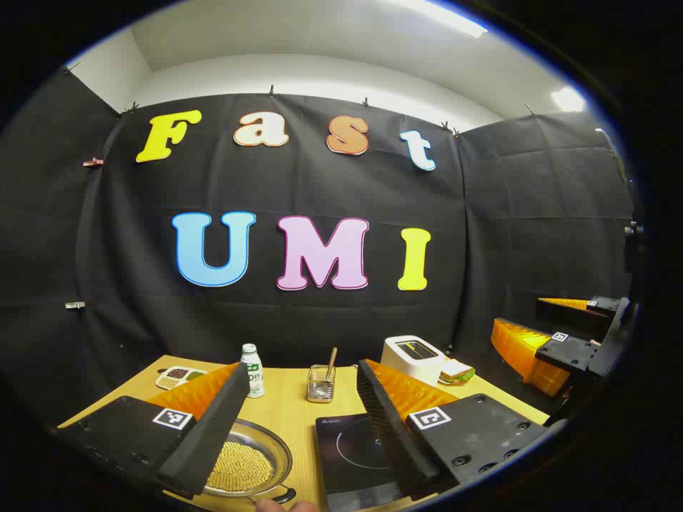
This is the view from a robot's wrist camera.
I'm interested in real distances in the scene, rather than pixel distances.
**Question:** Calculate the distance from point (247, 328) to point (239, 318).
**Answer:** 5.4 centimetres

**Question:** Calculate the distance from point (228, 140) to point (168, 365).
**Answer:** 107.3 centimetres

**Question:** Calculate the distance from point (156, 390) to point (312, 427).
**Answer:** 47.4 centimetres

